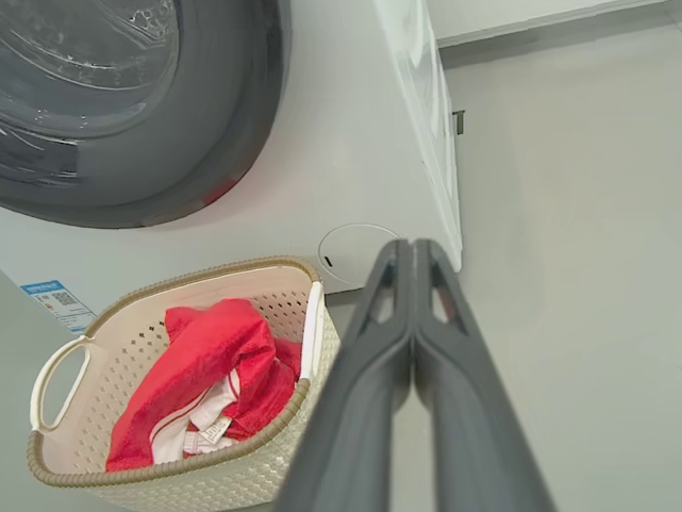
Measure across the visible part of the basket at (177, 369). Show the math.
True span ~ 24.1 cm
Edges: (161, 283), (204, 511)
Apparent span = sqrt((204 - 161)**2 + (511 - 283)**2) = 232 px
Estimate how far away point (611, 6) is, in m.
0.99
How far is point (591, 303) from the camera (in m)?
0.59
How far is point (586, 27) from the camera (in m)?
1.09
